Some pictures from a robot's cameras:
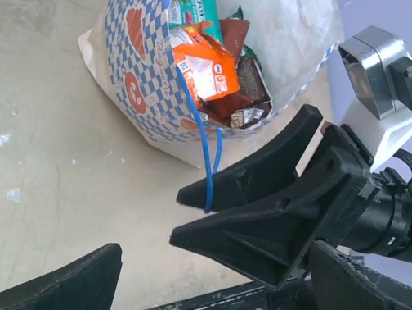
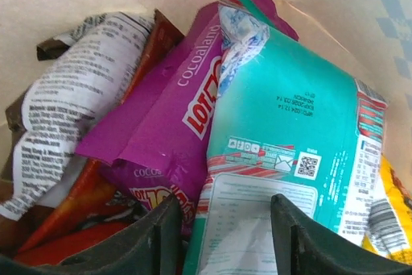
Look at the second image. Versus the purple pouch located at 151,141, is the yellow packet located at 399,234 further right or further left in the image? right
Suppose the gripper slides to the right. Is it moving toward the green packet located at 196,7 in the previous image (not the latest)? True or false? false
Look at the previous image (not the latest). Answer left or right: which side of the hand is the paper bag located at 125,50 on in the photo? left
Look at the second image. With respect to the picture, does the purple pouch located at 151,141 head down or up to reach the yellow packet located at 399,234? down
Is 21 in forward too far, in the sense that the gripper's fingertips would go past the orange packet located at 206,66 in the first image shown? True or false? true
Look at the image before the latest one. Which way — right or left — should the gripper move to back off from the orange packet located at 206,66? right
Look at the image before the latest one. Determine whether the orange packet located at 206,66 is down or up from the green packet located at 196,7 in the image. down
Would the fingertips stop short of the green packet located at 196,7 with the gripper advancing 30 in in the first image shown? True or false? false
